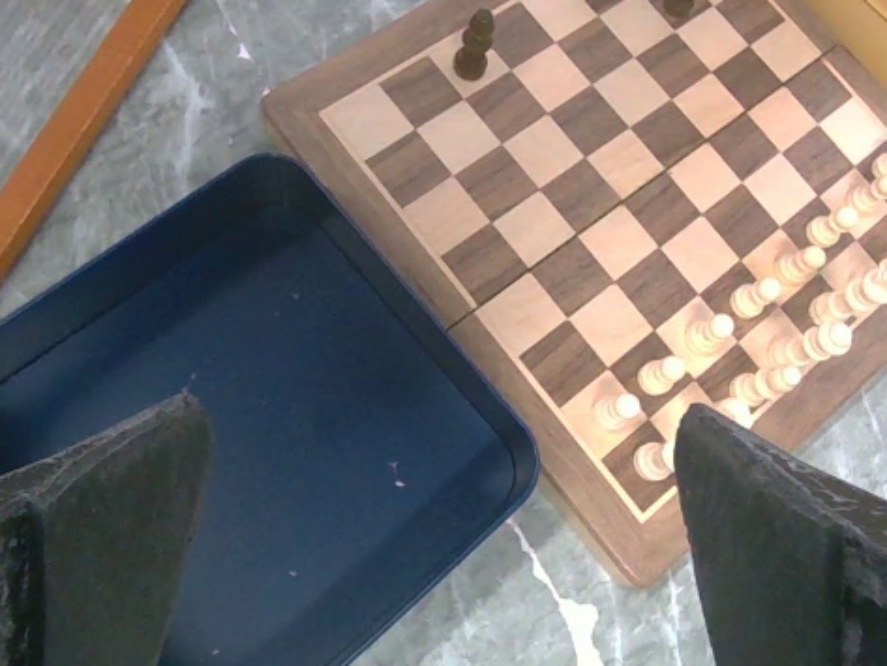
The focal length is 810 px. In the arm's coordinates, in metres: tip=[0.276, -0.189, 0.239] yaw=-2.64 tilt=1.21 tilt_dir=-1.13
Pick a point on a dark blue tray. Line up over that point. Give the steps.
Dark blue tray: pixel (239, 306)
Going straight down, the gripper lands at: (373, 509)
Offset right in the image ≈ -0.068 m
Offset up in the image ≈ 0.091 m
Image right, in the arm's axes = (cos(yaw), sin(yaw)) = (cos(-2.64), sin(-2.64)) = (-0.877, -0.481)
Image up, in the arm's axes = (-sin(yaw), cos(yaw)) = (0.481, -0.877)
Move = offset right × image right + offset up × image up = -0.068 × (-0.877, -0.481) + 0.091 × (0.481, -0.877) = (0.103, -0.047) m
Target = tip + move = (0.276, -0.189) + (0.103, -0.047) = (0.379, -0.236) m
Distance to move = √(0.103² + (-0.047)²) = 0.113 m
Lined up before moving (within 0.02 m)? 0.113 ≥ 0.02, so no
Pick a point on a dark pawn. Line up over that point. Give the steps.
Dark pawn: pixel (482, 25)
Going straight down, the gripper lands at: (373, 509)
Offset right in the image ≈ 0.036 m
Offset up in the image ≈ 0.214 m
Image right, in the arm's axes = (cos(yaw), sin(yaw)) = (cos(-2.64), sin(-2.64)) = (-0.877, -0.481)
Image up, in the arm's axes = (-sin(yaw), cos(yaw)) = (0.481, -0.877)
Move = offset right × image right + offset up × image up = 0.036 × (-0.877, -0.481) + 0.214 × (0.481, -0.877) = (0.071, -0.205) m
Target = tip + move = (0.276, -0.189) + (0.071, -0.205) = (0.347, -0.394) m
Distance to move = √(0.071² + (-0.205)²) = 0.217 m
Lined up before moving (within 0.02 m)? 0.217 ≥ 0.02, so no
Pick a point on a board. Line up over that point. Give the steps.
Board: pixel (582, 188)
Going straight down, the gripper lands at: (373, 509)
Offset right in the image ≈ 0.093 m
Offset up in the image ≈ 0.155 m
Image right, in the arm's axes = (cos(yaw), sin(yaw)) = (cos(-2.64), sin(-2.64)) = (-0.877, -0.481)
Image up, in the arm's axes = (-sin(yaw), cos(yaw)) = (0.481, -0.877)
Move = offset right × image right + offset up × image up = 0.093 × (-0.877, -0.481) + 0.155 × (0.481, -0.877) = (-0.007, -0.181) m
Target = tip + move = (0.276, -0.189) + (-0.007, -0.181) = (0.269, -0.370) m
Distance to move = √((-0.007)² + (-0.181)²) = 0.181 m
Lined up before moving (within 0.02 m)? 0.181 ≥ 0.02, so no
